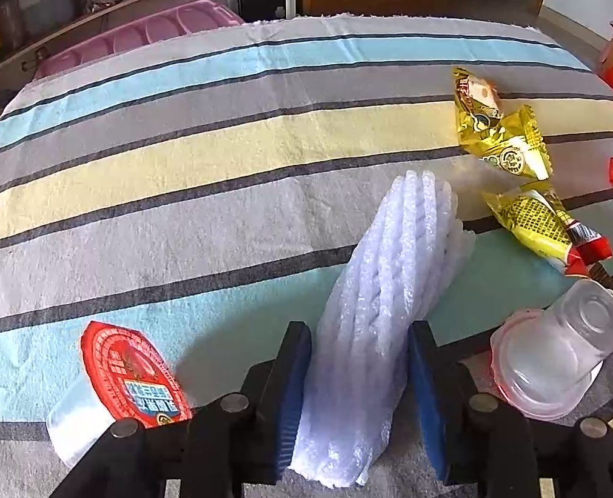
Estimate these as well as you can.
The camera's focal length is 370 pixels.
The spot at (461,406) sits 0.074 meters from the camera.
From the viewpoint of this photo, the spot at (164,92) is 0.230 meters away.
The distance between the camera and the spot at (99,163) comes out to 0.191 meters.
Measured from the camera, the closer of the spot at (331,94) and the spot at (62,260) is the spot at (62,260).
